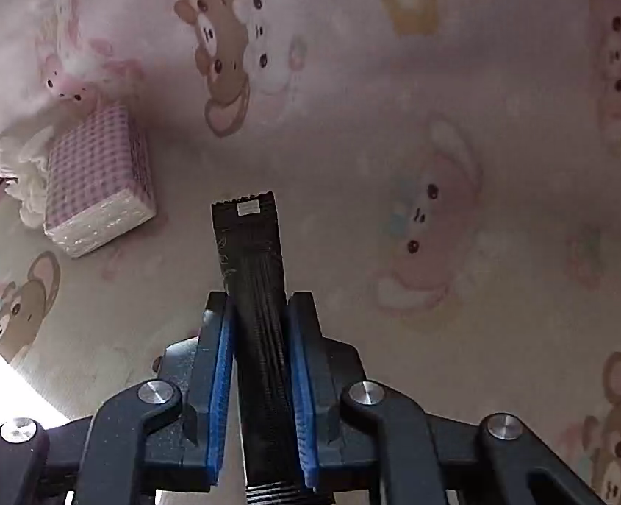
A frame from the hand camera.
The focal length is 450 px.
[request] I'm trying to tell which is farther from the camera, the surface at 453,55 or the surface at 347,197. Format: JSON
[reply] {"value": "surface at 347,197"}
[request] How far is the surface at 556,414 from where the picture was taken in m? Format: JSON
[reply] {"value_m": 0.134}
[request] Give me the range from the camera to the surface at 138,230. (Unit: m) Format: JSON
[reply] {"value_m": 0.209}
